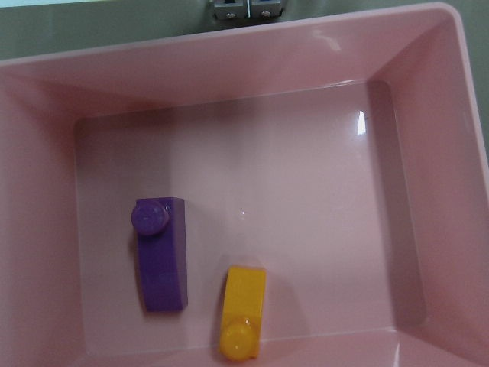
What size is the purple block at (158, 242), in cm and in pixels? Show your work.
True size ≈ 9.3 cm
Edge pixels: (157, 198), (161, 311)
Size in the image = √((161 − 157)² + (311 − 198)²) = 113 px
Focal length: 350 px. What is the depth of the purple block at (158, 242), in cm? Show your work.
Distance = focal length × true size / size in the image = 350 × 9.3 / 113 = 28.8 cm
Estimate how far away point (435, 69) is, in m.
0.247
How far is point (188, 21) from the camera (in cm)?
34.6
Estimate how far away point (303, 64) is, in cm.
28.2
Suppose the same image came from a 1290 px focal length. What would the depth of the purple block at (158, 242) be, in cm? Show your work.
Distance = focal length × true size / size in the image = 1290 × 9.3 / 113 = 106.2 cm
